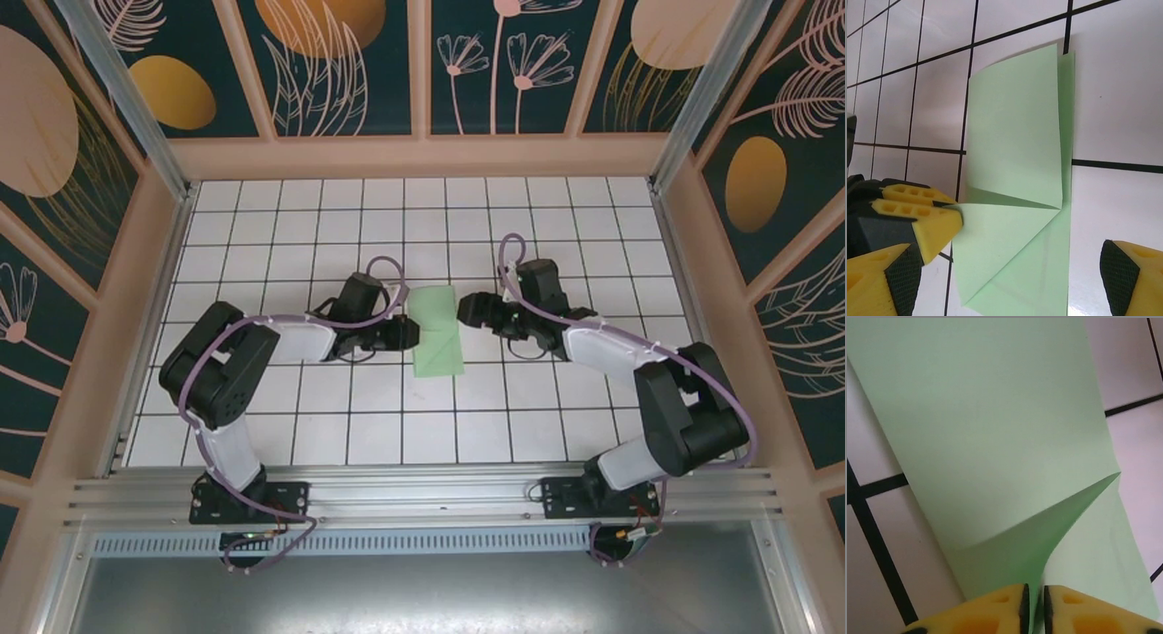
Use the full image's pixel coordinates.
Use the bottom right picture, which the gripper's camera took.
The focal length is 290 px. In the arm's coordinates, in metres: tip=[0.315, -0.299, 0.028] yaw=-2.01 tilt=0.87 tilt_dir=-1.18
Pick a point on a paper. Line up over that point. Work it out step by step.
Paper: at (983, 427)
Where the gripper would land: (1004, 588)
Error right in the image ≈ -0.011 m
Error up in the image ≈ 0.061 m
Image right, in the arm's axes = (cos(yaw), sin(yaw)) = (cos(-2.01), sin(-2.01)) = (-0.425, -0.905)
Image up, in the arm's axes = (-sin(yaw), cos(yaw)) = (0.905, -0.425)
Move = error right · image right + error up · image up = -0.011 · (-0.425, -0.905) + 0.061 · (0.905, -0.425) = (0.060, -0.016) m
Target = tip + move = (0.315, -0.299) + (0.060, -0.016) = (0.375, -0.315) m
Length of the move = √(0.060² + (-0.016)²) = 0.062 m
Already lined up (within 0.02 m)? 0.062 ≥ 0.02, so no
